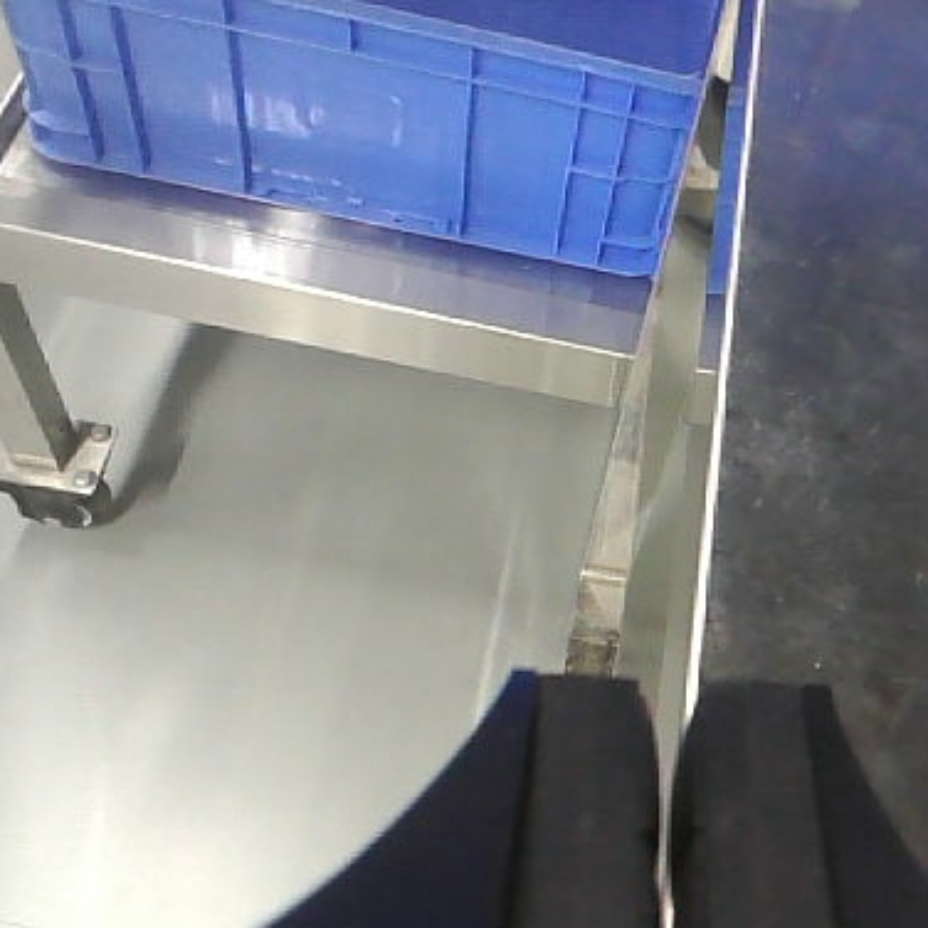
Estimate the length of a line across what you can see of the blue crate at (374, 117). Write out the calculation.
Real span ≈ 41.1 cm
Endpoints: (30, 117), (694, 117)
Span in the image = 694 - 30 = 664 px
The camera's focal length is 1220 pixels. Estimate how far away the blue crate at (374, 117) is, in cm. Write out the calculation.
Distance from the camera = focal length * real span / span in the image = 1220 * 41.1 / 664 = 75.5 cm
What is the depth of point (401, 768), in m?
1.034
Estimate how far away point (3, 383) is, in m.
0.905
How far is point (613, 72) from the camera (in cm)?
69.2
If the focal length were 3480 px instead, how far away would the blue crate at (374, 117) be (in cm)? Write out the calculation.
Distance from the camera = focal length * real span / span in the image = 3480 * 41.1 / 664 = 215.4 cm
